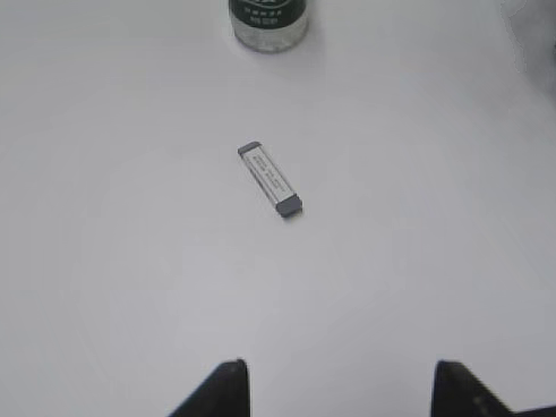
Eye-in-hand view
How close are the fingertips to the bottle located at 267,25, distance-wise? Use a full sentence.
Measured at the fingertips, my distance to the bottle located at 267,25 is 13.6 inches.

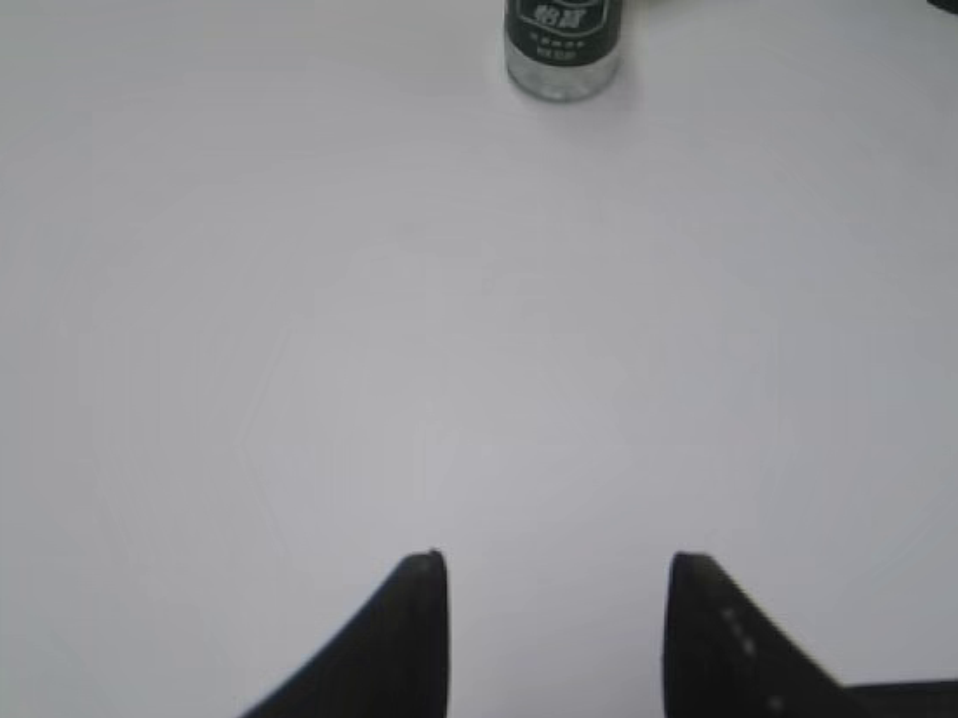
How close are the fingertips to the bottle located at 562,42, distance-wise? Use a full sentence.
Measured at the fingertips, my distance to the bottle located at 562,42 is 13.4 inches.

